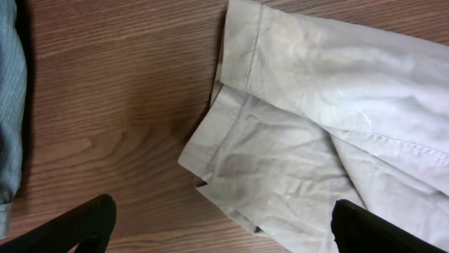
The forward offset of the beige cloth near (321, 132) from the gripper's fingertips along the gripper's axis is 14.5 cm.
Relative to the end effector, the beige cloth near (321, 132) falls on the right.
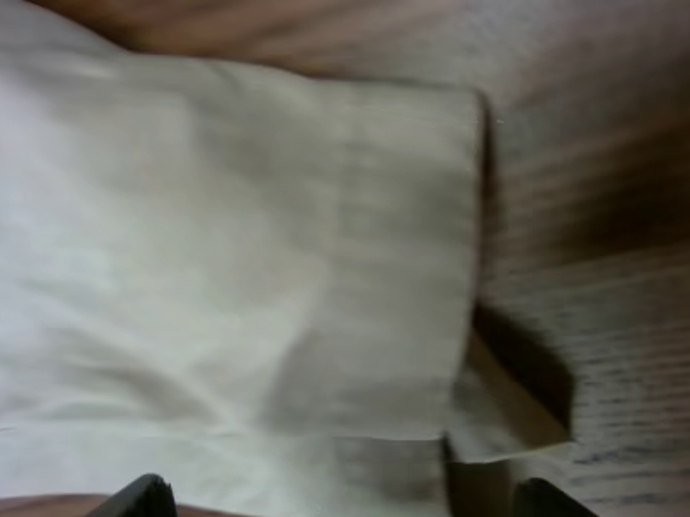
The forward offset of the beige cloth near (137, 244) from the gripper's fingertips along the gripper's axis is 8.2 cm.
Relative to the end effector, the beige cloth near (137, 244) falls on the left.
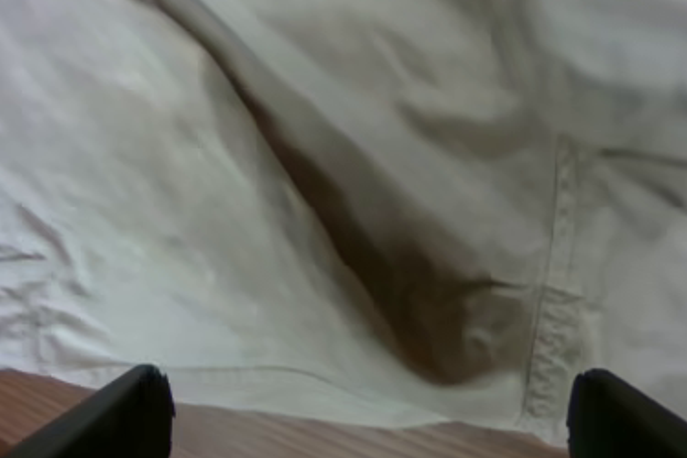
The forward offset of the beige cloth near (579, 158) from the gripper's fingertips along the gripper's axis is 16.2 cm.
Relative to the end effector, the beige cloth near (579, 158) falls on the right.
